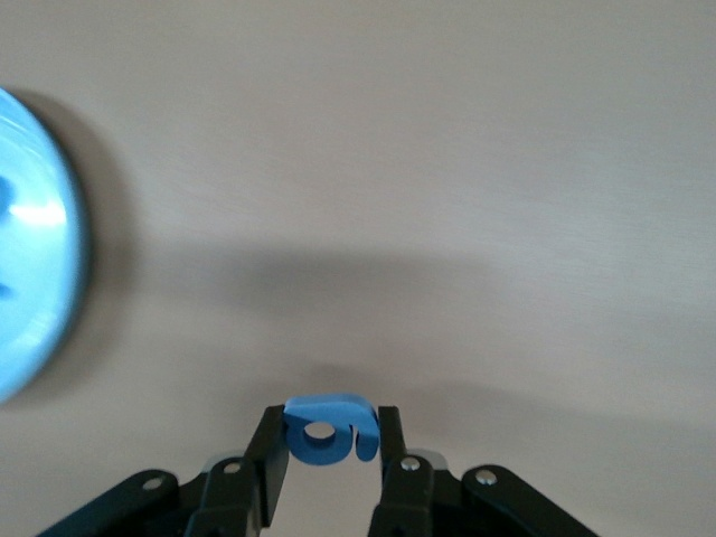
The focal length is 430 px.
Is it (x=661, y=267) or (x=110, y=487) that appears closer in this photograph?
(x=661, y=267)

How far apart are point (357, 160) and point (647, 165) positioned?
130 millimetres

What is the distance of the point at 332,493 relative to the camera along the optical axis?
220 millimetres

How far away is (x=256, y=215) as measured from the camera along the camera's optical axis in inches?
8.75

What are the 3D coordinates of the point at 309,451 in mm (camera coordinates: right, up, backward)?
(-18, -64, -152)

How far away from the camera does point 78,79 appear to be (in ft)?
0.778

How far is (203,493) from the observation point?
0.110 metres

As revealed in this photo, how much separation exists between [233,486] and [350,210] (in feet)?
0.452

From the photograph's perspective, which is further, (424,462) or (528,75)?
(528,75)

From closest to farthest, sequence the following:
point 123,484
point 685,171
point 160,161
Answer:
point 123,484 < point 685,171 < point 160,161

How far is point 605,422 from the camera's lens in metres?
0.201

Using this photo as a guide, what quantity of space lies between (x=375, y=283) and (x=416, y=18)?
12.8 cm

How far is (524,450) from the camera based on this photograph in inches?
8.08

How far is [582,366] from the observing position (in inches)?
7.86

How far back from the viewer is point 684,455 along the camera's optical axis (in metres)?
0.197

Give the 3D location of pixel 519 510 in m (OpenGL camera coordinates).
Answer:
(0.035, -0.053, -0.095)

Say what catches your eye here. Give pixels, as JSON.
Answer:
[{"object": "blue letter", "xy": [327, 427]}]

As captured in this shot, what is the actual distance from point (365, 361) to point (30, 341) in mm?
189
